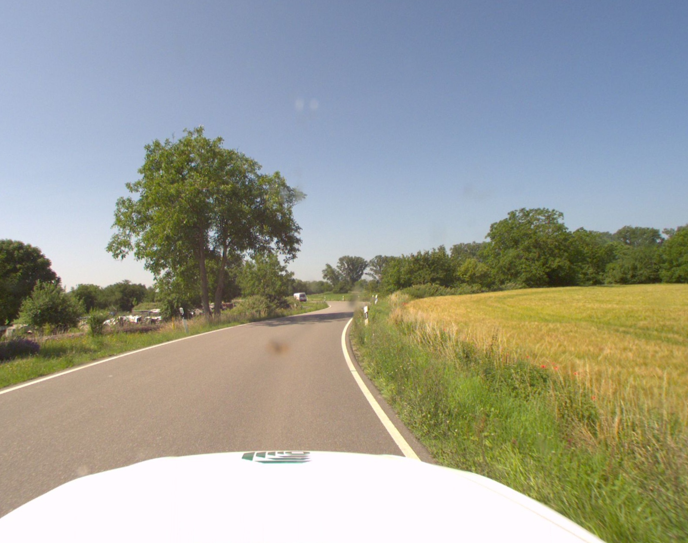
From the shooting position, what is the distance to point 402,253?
226 feet

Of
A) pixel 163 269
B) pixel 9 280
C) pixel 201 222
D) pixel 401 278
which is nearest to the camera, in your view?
pixel 9 280

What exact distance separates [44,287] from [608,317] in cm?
4373

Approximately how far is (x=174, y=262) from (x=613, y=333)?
935 inches

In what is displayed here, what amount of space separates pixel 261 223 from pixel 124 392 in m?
23.1

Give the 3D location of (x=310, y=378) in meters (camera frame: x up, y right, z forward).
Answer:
(-1.94, -0.68, 7.59)

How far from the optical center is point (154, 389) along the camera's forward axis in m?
6.16

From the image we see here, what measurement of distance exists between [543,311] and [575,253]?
50.2 meters

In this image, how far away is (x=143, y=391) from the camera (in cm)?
604

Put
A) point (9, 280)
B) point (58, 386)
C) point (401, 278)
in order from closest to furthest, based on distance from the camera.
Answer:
point (58, 386) < point (9, 280) < point (401, 278)

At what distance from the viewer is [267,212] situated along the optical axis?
25.2 m

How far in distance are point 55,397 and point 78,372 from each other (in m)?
2.16

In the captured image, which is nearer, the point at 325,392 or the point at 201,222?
the point at 325,392

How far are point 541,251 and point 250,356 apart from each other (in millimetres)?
69067

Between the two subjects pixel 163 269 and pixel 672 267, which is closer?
pixel 163 269

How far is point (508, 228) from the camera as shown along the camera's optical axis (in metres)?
72.0

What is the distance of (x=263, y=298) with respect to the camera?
160ft

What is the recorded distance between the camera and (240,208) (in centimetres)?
2326

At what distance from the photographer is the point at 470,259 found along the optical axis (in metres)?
63.9

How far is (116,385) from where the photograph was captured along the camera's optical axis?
6387 mm

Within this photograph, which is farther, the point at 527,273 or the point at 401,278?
the point at 527,273

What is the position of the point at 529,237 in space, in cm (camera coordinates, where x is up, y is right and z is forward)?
(521, 2904, 7507)

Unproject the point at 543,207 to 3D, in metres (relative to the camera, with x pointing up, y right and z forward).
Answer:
(9.89, 30.57, 73.99)
